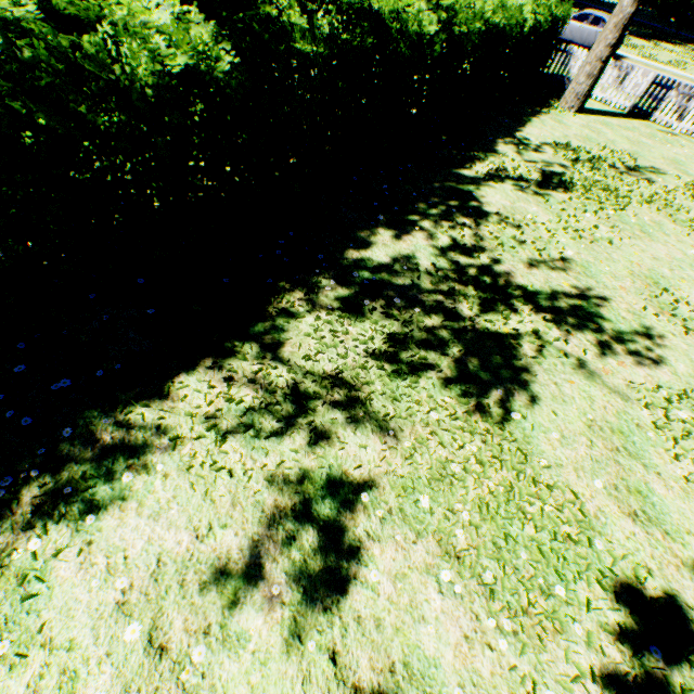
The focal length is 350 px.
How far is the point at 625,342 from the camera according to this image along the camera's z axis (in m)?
5.23

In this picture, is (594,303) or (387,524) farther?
(594,303)

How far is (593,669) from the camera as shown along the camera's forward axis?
9.00 ft

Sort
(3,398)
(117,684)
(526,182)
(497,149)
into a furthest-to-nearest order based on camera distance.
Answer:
1. (497,149)
2. (526,182)
3. (3,398)
4. (117,684)

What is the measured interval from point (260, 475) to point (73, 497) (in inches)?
59.3

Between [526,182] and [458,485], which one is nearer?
[458,485]

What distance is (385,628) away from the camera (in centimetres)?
269

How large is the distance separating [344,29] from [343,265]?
10.5ft

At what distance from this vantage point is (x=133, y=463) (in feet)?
10.2

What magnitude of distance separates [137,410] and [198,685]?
2.23 m

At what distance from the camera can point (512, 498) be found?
348cm

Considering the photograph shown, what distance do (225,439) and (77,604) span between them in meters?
1.48

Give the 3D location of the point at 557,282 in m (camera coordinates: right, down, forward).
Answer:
(3.58, -1.10, 5.89)

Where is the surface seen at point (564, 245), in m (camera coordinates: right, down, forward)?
(4.18, -1.95, 6.68)

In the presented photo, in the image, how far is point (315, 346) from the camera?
163 inches

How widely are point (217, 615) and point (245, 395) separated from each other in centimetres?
182

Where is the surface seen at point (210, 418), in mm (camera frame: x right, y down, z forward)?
(-1350, 705, 3443)

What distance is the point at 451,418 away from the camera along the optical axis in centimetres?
385

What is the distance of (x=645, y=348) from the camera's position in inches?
205

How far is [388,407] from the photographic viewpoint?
3.74 meters

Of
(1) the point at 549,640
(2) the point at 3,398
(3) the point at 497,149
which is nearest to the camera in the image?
(1) the point at 549,640

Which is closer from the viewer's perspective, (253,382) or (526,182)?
(253,382)

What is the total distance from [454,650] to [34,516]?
11.3ft
